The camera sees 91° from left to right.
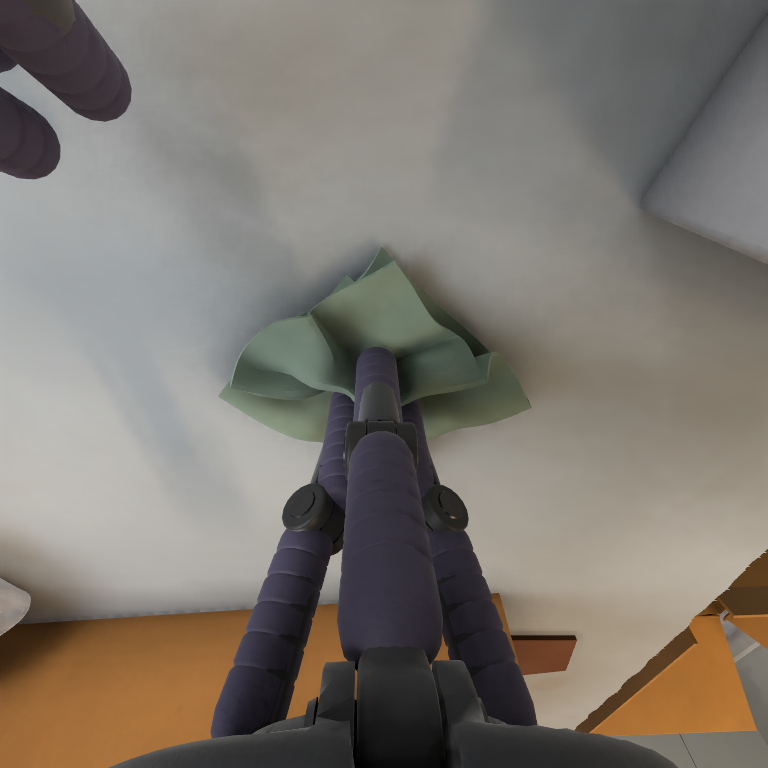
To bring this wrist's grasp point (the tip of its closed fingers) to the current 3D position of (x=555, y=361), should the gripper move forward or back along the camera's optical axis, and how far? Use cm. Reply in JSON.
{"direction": "forward", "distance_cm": 1.9}

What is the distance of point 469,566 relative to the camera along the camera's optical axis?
9.1cm

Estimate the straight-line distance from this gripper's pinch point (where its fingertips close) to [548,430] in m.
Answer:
0.089

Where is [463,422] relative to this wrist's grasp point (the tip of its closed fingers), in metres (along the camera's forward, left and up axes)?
(0.012, -0.033, -0.007)

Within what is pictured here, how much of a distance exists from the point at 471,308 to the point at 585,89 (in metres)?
0.065

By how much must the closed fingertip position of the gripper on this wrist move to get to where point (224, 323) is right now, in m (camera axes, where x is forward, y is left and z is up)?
(0.005, 0.054, 0.029)

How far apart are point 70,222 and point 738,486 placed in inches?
12.31

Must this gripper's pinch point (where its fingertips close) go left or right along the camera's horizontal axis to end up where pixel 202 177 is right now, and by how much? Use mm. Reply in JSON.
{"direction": "left", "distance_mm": 49}

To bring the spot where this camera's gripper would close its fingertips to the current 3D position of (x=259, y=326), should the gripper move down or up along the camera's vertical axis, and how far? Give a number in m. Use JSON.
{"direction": "up", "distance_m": 0.028}

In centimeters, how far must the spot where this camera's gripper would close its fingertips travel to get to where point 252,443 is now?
7.3

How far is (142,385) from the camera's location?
0.151 m

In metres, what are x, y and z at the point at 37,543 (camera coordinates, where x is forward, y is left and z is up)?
(0.214, 0.196, -0.090)

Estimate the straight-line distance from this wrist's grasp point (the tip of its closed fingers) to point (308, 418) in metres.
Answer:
0.033

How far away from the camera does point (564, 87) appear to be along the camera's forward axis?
0.323 feet

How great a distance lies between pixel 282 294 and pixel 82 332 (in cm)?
7.5

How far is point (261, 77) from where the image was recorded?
96mm

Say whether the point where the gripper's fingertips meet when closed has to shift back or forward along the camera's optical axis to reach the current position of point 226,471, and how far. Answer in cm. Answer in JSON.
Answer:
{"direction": "forward", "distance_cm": 5.1}

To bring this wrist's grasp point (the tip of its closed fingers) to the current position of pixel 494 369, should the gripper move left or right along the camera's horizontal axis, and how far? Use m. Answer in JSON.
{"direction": "right", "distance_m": 0.042}

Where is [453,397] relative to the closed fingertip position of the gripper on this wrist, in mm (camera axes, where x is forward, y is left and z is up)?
(10, -29, 2)

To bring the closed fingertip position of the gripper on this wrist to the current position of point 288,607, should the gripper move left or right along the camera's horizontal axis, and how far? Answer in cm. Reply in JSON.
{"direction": "left", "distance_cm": 1.8}
